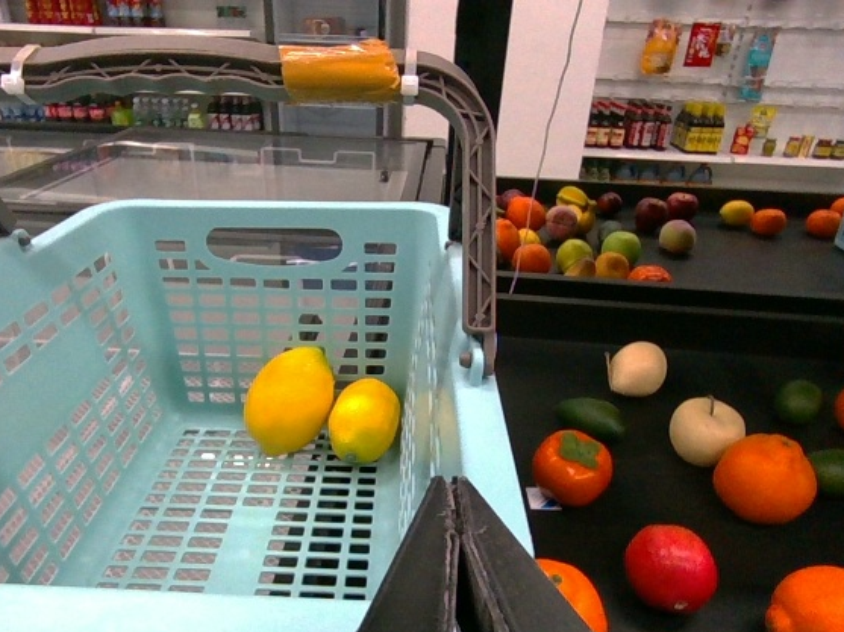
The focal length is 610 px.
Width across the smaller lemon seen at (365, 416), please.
The width of the smaller lemon seen at (365, 416) is 51 mm.
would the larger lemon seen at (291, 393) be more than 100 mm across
Nope.
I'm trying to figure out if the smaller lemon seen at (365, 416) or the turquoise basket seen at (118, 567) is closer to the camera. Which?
Comparing the smaller lemon seen at (365, 416) with the turquoise basket seen at (118, 567), the nearer to the camera is the turquoise basket.
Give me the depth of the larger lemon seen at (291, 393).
Measured from the camera, the larger lemon seen at (291, 393) is 462 mm away.
